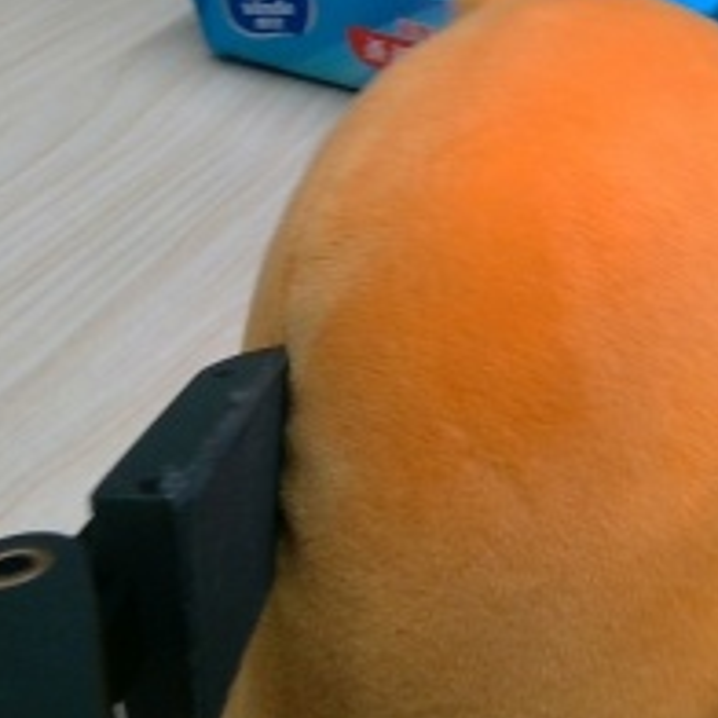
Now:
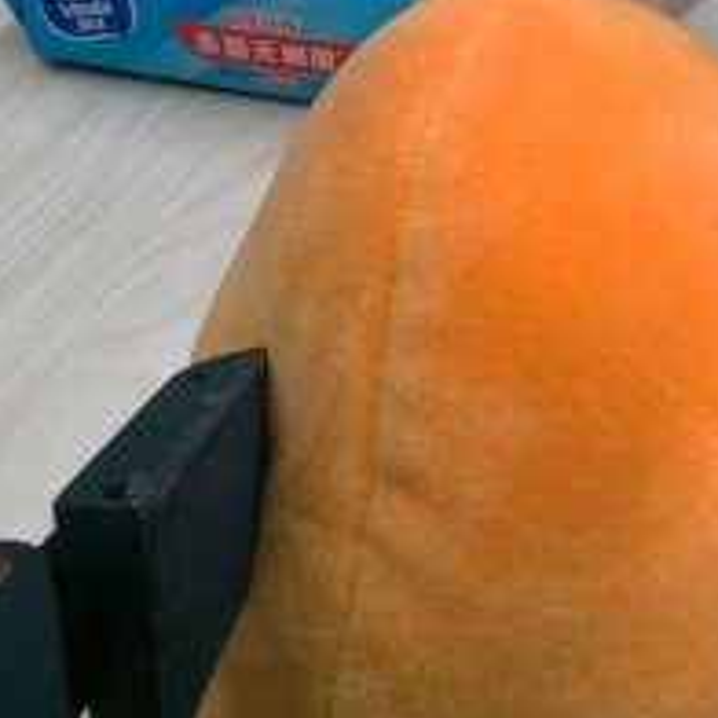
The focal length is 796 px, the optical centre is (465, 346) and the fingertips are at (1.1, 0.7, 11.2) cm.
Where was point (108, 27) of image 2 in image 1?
[284, 27]
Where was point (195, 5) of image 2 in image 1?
[372, 14]
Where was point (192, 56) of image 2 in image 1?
[358, 61]
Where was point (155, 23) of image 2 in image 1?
[330, 27]
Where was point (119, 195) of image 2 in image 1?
[281, 181]
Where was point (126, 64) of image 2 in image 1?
[293, 63]
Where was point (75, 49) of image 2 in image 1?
[248, 45]
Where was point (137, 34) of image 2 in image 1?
[311, 36]
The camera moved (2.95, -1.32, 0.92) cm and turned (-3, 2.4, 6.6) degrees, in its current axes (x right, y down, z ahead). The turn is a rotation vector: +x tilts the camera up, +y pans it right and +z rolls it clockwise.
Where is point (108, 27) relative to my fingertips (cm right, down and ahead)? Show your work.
Match in image 1: (284, 27)
Lens distortion: small
Without the rotation = (284, 27) rotated by (3, -2.4, -6.6) degrees = (205, -1)
Shift in x = 205 - 108 = 97 px
Pixels from centre = 205 - 465 = -260 px
Depth = (focal length * move right - pixels from centre * move ahead) / shift = (796 * 2.95 - (-260) * 0.92) / 97 = (2348.2 - (-239.2)) / 97 = 2587.4 / 97 = 26.7 cm
Right of the camera ≈ -12.1 cm
Down from the camera ≈ -10.8 cm
From the fingertips = (right, down, depth) - fingertips = (-12.1, -10.8, 26.7) - (1.1, 0.7, 11.2) = (-13.2, -11.5, 15.5) cm
Between the fingers? no
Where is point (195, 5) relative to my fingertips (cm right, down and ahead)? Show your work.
Match in image 1: (372, 14)
Lens distortion: small
Without the rotation = (372, 14) rotated by (3, -2.4, -6.6) degrees = (294, -23)
Shift in x = 294 - 195 = 99 px
Pixels from centre = 294 - 465 = -171 px
Depth = (focal length * move right - pixels from centre * move ahead) / shift = (796 * 2.95 - (-171) * 0.92) / 99 = (2348.2 - (-157.32)) / 99 = 2505.52 / 99 = 25.3 cm
Right of the camera = (x - centre x) * depth / focal length = (195 - 465) * 25.3 / 796 = -8.6 cm
Down from the camera = (y - centre y) * depth / focal length = (5 - 346) * 25.3 / 796 = -10.8 cm
From the fingertips = (right, down, depth) - fingertips = (-8.6, -10.8, 25.3) - (1.1, 0.7, 11.2) = (-9.7, -11.5, 14.1) cm
Between the fingers? no
